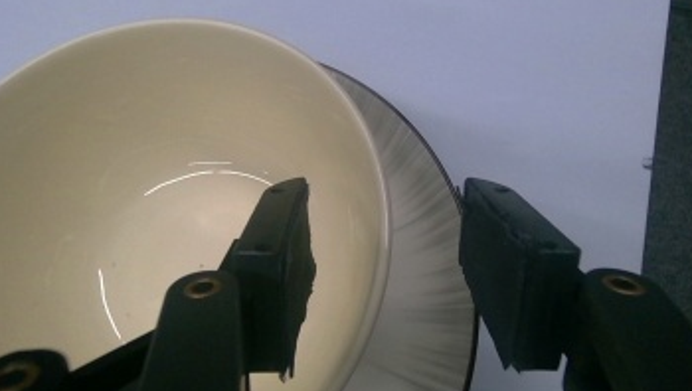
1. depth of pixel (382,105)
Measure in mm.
Pixel (382,105) sits about 155 mm away.
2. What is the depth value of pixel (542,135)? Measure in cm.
The depth is 17.7 cm.
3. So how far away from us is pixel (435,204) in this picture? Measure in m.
Pixel (435,204) sits about 0.148 m away.
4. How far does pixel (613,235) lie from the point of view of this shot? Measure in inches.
It's about 6.4 in away.
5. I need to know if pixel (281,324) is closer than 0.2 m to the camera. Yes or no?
yes
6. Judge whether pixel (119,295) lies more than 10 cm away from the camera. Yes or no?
yes
